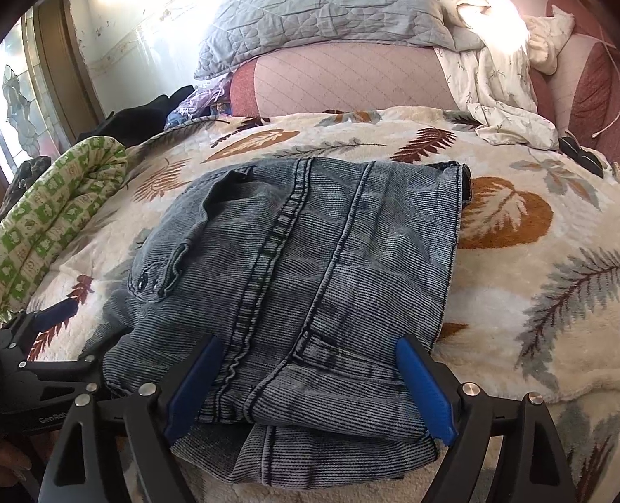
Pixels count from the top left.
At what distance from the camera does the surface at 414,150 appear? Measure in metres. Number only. 0.293
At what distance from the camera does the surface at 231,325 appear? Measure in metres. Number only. 0.107
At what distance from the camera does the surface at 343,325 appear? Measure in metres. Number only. 0.107
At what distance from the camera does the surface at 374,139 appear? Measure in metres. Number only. 0.334
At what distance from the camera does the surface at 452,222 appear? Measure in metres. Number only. 0.128
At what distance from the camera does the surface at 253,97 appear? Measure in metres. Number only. 0.505
